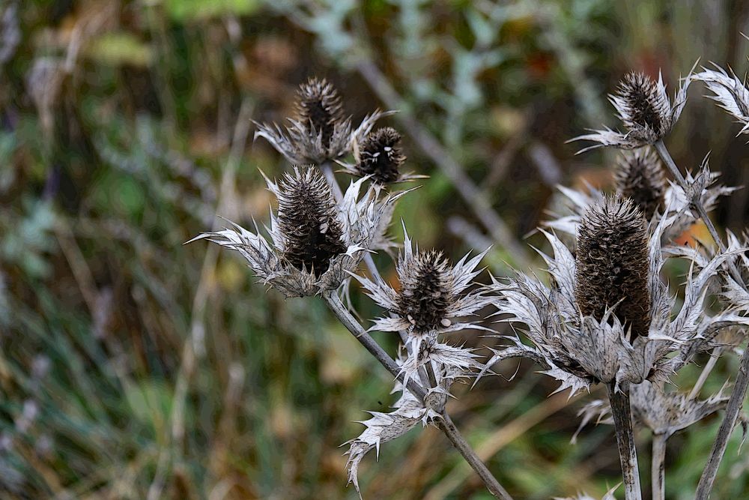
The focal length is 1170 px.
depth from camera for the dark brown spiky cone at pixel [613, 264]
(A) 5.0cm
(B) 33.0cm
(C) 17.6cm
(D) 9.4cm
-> (B)
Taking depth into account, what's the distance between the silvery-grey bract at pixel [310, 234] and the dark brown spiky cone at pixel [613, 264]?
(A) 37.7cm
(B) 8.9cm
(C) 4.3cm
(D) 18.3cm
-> (B)
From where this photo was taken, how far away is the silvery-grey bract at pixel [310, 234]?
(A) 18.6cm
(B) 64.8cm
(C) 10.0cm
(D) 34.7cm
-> (D)
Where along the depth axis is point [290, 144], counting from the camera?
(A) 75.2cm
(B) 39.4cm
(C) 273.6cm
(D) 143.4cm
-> (B)
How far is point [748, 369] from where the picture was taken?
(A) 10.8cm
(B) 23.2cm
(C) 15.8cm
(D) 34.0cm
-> (D)
